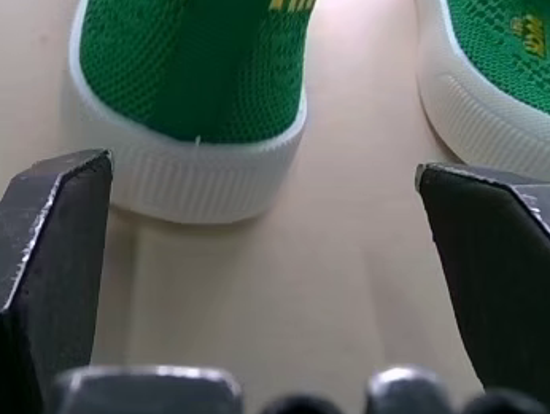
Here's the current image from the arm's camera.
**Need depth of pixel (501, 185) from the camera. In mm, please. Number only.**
83

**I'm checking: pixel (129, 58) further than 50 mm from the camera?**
yep

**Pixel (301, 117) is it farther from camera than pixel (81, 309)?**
yep

